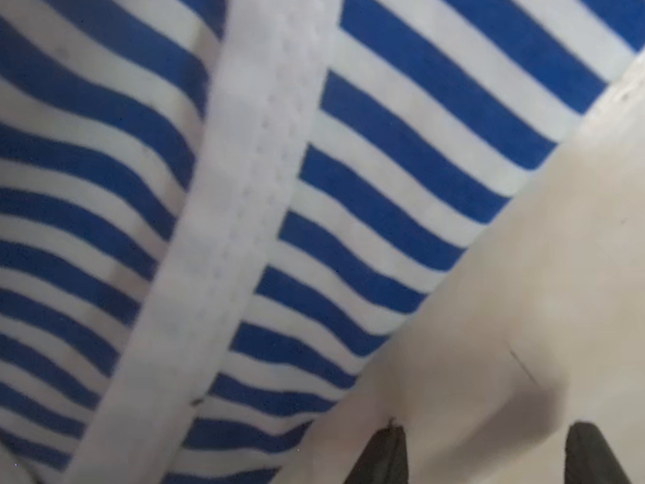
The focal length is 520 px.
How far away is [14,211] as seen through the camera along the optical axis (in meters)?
0.089

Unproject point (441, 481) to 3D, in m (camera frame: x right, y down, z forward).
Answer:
(0.025, 0.046, 0.111)

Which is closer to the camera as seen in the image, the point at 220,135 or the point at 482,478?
the point at 220,135

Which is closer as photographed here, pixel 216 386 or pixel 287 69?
pixel 287 69

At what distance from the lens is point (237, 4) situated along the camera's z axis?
2.56 inches

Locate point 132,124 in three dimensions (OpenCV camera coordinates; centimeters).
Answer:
(-2.4, -1.5, 7.9)

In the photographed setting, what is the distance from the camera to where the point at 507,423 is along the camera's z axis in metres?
0.100

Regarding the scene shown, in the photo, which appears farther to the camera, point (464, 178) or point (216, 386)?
point (216, 386)

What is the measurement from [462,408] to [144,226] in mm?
62

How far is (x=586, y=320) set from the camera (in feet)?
0.278

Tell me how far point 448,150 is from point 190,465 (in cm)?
7.2

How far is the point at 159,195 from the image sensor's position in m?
0.084

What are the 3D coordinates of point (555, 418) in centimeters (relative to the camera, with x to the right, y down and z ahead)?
(4.6, 3.3, 9.8)

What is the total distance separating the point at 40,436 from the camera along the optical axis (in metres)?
0.113

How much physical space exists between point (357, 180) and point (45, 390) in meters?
0.065

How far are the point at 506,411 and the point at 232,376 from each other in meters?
0.050

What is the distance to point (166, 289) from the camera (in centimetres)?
9.0

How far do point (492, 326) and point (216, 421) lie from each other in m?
0.050

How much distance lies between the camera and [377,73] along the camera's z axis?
6.7 cm

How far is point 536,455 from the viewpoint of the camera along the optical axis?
0.104m

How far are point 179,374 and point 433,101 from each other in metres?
0.060
